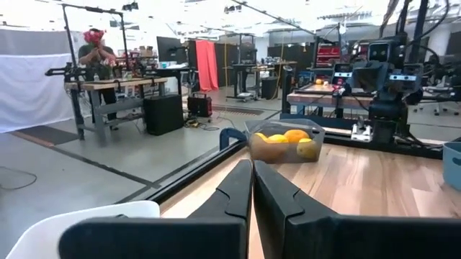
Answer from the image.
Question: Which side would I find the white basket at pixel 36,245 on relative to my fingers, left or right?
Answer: left

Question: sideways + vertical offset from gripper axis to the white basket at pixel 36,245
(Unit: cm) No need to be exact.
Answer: left by 21 centimeters / down by 14 centimeters

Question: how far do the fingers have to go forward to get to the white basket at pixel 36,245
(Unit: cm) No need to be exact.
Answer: 9 centimeters

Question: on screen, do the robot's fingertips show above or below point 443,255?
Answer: above

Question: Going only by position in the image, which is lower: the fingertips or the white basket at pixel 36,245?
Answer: the white basket at pixel 36,245

